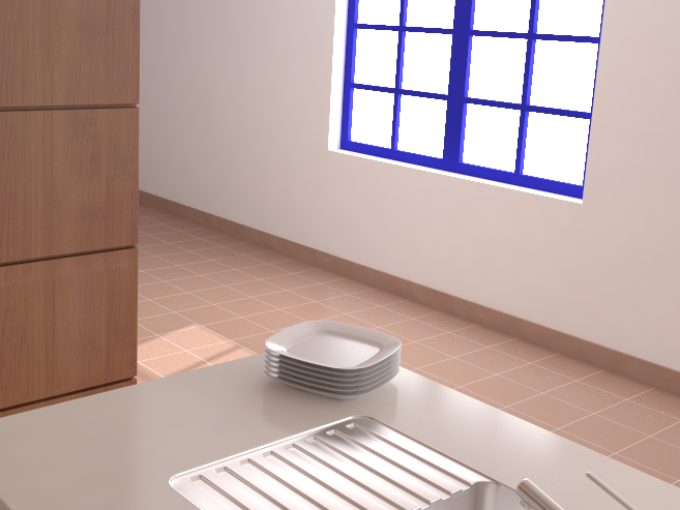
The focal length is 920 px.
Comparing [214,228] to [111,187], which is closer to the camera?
[111,187]

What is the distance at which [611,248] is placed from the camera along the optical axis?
13.2ft

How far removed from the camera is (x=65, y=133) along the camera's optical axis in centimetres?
238

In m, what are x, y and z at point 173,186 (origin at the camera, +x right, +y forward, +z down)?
(-1.21, 6.63, -0.50)

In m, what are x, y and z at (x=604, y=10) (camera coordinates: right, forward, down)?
(1.13, 3.90, -1.04)

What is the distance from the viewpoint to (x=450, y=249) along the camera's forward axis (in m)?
4.72

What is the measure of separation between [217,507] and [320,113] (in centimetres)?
422

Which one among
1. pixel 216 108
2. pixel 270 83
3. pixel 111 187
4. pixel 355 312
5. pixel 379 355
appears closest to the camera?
pixel 379 355

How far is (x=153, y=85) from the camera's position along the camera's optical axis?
666cm

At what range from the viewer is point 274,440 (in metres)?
1.48

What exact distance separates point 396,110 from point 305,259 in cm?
113

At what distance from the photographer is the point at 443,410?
163 centimetres

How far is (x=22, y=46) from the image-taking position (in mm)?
2246

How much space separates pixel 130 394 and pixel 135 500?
36cm

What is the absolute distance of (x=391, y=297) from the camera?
4995 mm

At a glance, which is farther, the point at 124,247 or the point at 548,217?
the point at 548,217

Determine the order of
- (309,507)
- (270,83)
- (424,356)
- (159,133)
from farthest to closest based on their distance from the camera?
1. (159,133)
2. (270,83)
3. (424,356)
4. (309,507)

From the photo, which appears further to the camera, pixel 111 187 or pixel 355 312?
pixel 355 312

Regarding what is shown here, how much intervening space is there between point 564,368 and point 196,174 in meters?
3.22

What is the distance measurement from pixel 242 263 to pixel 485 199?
166 cm

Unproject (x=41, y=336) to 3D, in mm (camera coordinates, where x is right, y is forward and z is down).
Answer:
(-804, 2467, 220)

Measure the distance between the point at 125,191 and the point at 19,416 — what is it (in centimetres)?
112

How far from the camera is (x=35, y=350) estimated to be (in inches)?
97.0
